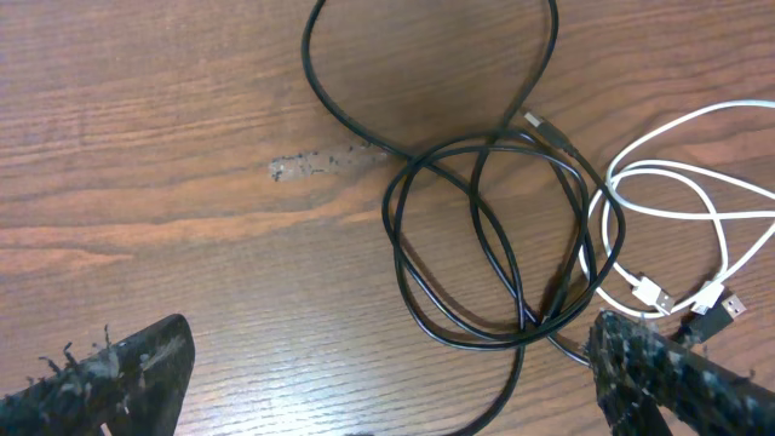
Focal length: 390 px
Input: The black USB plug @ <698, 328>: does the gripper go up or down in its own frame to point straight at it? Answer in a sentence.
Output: It's down in the gripper's frame.
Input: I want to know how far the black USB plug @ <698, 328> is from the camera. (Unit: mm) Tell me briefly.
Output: Roughly 252 mm from the viewpoint.
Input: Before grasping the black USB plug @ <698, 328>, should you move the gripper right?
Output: yes
